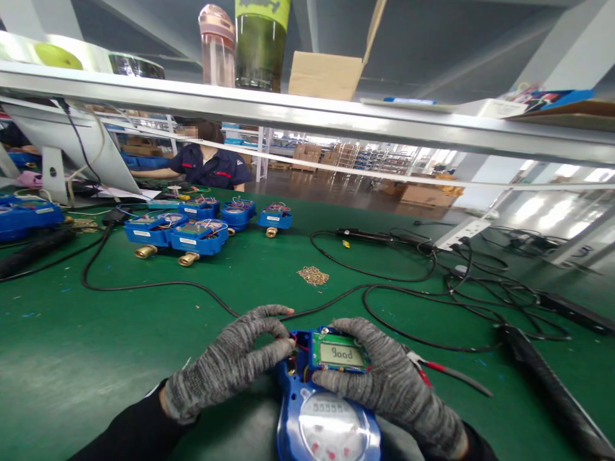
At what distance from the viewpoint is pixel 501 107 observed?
14.81 inches

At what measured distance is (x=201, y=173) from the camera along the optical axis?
4.453 feet

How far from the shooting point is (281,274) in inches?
20.19

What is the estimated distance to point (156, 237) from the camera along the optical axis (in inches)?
18.88

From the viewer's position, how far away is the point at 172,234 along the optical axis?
465 mm

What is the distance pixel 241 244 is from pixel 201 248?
0.170 m

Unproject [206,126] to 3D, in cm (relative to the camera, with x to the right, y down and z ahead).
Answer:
(-62.6, -85.2, 118.3)

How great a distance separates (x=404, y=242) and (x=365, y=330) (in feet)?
2.108

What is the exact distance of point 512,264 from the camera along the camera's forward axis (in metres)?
0.842

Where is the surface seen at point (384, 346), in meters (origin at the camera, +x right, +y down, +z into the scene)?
(0.083, 0.166, 0.221)

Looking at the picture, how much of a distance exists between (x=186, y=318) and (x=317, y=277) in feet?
0.988

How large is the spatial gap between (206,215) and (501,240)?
1.443 m

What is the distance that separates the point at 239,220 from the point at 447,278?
27.67 inches

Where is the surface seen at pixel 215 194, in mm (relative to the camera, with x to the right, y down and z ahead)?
(-692, -356, 1444)

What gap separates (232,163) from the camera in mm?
1326

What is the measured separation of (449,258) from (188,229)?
872 mm

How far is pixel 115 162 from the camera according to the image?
65.5 cm

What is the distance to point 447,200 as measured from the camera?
6470mm
